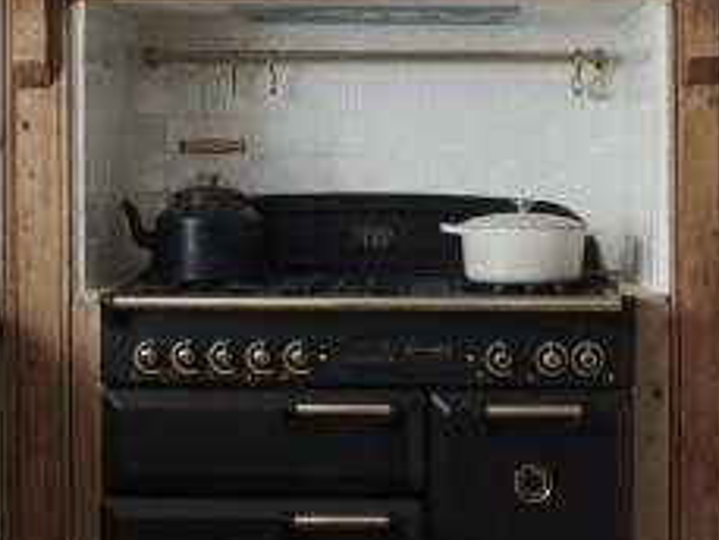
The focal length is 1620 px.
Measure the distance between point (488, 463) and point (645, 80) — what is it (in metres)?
0.83

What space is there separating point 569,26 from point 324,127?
1.80 feet

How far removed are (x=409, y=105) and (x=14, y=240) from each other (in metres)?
0.89

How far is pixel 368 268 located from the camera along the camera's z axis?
131 inches

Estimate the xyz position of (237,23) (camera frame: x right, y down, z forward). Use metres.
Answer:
(-0.25, -0.51, 3.37)

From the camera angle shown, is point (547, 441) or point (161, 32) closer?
point (547, 441)

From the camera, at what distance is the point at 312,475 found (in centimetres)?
285

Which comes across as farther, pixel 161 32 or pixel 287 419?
pixel 161 32

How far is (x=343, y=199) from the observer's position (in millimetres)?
3344

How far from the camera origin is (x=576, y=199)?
340 cm

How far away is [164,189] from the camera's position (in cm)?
343

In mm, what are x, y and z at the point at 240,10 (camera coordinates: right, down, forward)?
(-235, -512, 3222)

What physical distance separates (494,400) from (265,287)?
49cm

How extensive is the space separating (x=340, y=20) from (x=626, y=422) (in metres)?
1.06

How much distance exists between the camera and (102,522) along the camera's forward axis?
2930 mm

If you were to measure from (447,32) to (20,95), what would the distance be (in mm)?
904

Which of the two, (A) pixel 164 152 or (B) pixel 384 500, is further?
(A) pixel 164 152

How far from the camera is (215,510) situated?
9.41 feet

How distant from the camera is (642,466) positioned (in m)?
2.94

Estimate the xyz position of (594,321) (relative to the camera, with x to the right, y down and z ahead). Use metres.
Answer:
(0.42, 0.09, 2.84)

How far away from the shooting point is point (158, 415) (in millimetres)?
2878
